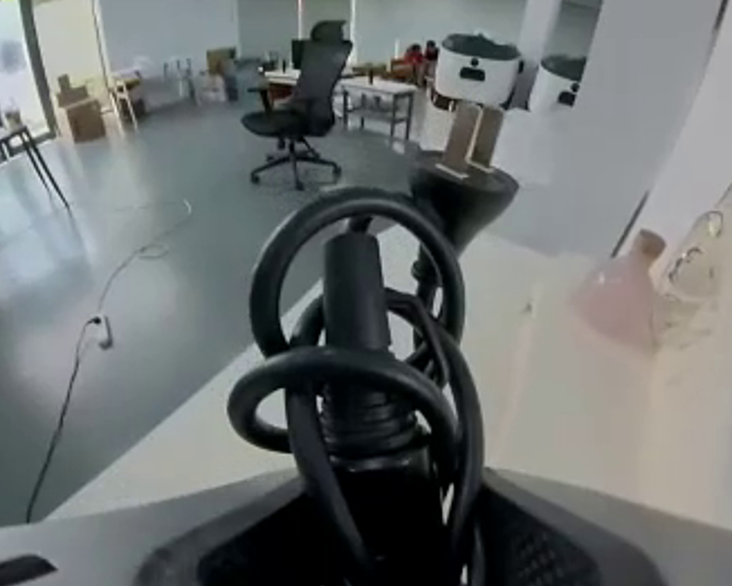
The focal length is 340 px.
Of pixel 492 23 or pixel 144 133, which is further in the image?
pixel 492 23

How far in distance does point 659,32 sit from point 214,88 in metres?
6.39

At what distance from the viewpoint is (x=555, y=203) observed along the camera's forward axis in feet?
2.72

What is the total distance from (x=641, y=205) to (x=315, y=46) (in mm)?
2488

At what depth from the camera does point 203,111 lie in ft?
15.08

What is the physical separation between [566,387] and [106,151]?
16.261 ft

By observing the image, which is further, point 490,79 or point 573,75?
point 490,79

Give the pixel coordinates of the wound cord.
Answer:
(275, 400)

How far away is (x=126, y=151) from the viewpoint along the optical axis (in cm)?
341.0

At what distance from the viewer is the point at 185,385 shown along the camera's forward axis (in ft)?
4.20

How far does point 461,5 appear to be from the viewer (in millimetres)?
5714

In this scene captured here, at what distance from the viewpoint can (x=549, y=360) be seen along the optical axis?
0.28 metres

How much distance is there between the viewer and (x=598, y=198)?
0.75 metres

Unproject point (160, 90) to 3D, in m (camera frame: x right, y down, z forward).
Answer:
(-3.369, -3.263, 4.688)

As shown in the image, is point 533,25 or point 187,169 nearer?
point 533,25

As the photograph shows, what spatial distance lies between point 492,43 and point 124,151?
3.93 meters

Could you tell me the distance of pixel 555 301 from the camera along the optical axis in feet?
1.13

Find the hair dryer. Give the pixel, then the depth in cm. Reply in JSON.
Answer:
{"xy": [346, 394], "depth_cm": 8.1}

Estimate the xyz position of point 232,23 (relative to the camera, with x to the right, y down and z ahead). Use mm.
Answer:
(-2468, -4796, 5038)
